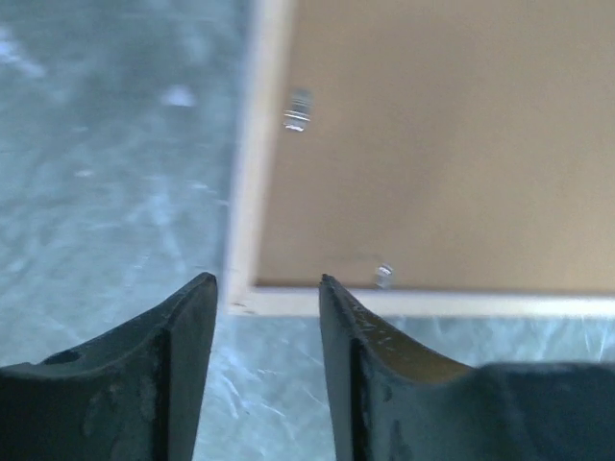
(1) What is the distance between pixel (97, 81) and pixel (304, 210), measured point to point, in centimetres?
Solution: 13.2 cm.
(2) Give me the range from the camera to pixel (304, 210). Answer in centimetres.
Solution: 25.4 cm.
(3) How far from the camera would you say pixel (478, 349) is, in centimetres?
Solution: 33.6 cm.
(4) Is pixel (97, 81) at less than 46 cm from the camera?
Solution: Yes.
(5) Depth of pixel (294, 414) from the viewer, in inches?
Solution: 11.8 in.
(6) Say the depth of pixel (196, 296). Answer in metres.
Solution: 0.119 m.
